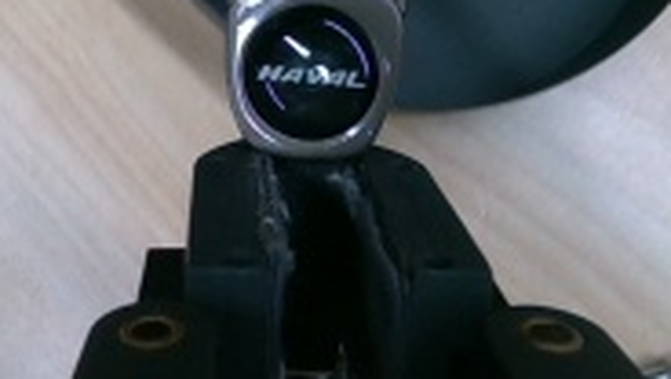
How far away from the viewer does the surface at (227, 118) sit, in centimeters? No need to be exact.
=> 23 cm.
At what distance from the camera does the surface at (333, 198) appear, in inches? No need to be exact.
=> 4 in.
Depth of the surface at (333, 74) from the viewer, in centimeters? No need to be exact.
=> 9 cm.
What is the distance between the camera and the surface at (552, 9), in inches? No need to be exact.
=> 9 in.
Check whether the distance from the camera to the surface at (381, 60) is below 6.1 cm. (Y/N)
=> N.
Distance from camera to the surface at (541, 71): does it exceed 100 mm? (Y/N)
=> Y.
